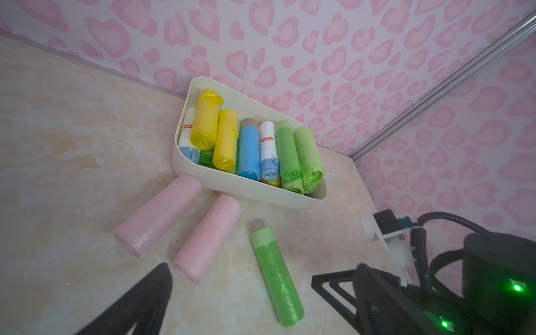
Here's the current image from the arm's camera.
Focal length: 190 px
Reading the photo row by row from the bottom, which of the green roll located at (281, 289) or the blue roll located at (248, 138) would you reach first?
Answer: the green roll
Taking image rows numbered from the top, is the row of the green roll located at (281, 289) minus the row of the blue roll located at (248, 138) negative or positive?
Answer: positive
